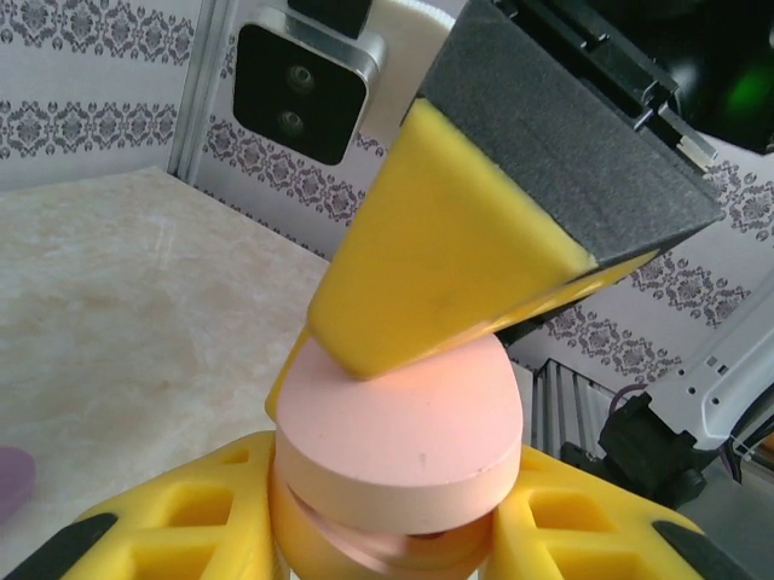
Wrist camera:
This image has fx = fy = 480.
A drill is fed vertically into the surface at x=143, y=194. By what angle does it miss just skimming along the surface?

90°

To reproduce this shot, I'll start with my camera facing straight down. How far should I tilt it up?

64°

